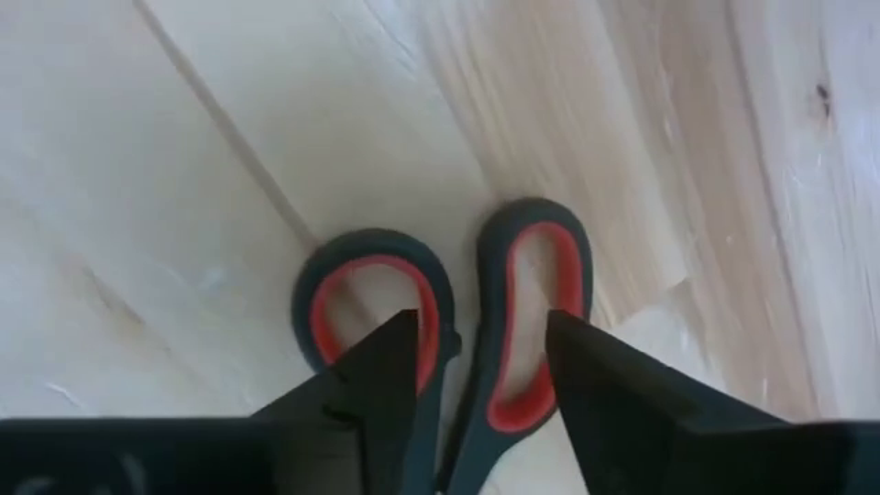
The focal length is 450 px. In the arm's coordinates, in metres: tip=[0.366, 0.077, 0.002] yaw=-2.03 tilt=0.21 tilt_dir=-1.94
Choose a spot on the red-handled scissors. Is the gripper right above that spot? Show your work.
Red-handled scissors: pixel (530, 310)
Going straight down, the gripper lands at: (476, 309)
Gap right in the picture ≈ 0.017 m
Gap up in the picture ≈ -0.002 m
Picture right, in the arm's axes = (cos(yaw), sin(yaw)) = (cos(-2.03), sin(-2.03)) = (-0.443, -0.896)
Picture up, in the arm's axes = (-sin(yaw), cos(yaw)) = (0.896, -0.443)
Move = gap right * picture right + gap up * picture up = 0.017 * (-0.443, -0.896) + (-0.002) * (0.896, -0.443) = (-0.009, -0.014) m
New position = tip + move = (0.366, 0.077) + (-0.009, -0.014) = (0.357, 0.063) m
Distance to move = sqrt((-0.009)^2 + (-0.014)^2) = 0.017 m
Lined up (within 0.02 m)? 0.017 < 0.02, so yes
